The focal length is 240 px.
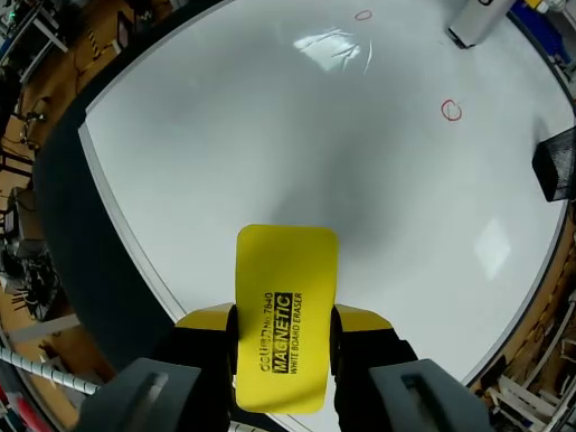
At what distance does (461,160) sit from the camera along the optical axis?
19.0 cm

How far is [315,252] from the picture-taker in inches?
4.08

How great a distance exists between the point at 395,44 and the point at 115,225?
374 mm

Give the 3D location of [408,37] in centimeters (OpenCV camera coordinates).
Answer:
(15.5, -22.2, 20.4)

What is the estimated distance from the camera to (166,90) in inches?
8.13

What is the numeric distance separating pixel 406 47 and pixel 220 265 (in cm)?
31.5

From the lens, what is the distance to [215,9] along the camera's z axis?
0.711 ft

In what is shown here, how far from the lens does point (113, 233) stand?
196 mm

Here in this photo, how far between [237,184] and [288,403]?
16.6 cm

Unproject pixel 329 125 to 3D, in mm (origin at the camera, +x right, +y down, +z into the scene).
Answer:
(37, -80, 197)

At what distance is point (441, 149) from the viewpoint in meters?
0.19

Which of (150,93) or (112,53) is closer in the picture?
(150,93)

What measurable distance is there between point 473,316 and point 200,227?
29.1 cm

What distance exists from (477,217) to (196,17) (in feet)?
1.38

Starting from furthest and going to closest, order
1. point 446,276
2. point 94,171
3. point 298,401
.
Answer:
1. point 94,171
2. point 446,276
3. point 298,401

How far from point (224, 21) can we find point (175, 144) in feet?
0.58

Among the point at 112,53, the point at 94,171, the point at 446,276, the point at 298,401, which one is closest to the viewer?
the point at 298,401

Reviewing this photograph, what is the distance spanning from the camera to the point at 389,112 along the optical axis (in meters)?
0.20

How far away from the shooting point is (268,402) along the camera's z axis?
92mm

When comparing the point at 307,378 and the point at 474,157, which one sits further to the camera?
the point at 474,157

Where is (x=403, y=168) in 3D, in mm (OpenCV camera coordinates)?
(104, -42, 192)

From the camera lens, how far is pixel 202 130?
20.0 centimetres
